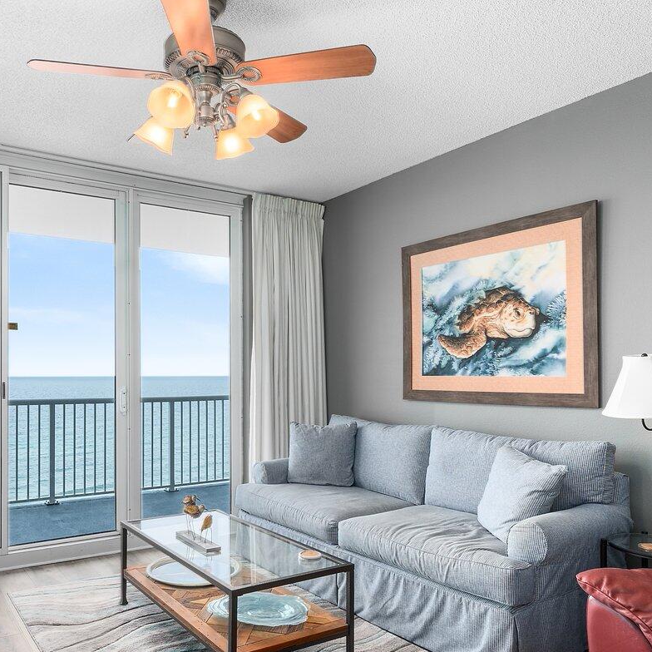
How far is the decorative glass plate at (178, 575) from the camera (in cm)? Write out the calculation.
Edges: (146, 568), (210, 582)
Real size ≈ 29.8 cm
Apparent size = √((210 − 146)² + (582 − 568)²) = 66 px
Focal length ≈ 650 px
Depth = focal length × real size / apparent size = 650 × 29.8 / 66 = 293.5 cm
